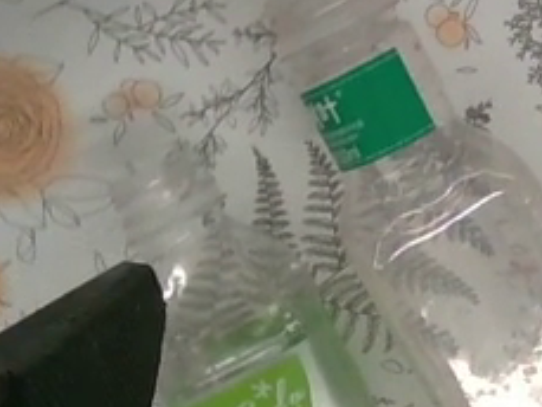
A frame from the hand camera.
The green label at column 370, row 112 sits 27.0 centimeters from the camera.
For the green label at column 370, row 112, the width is 3.2 centimeters.
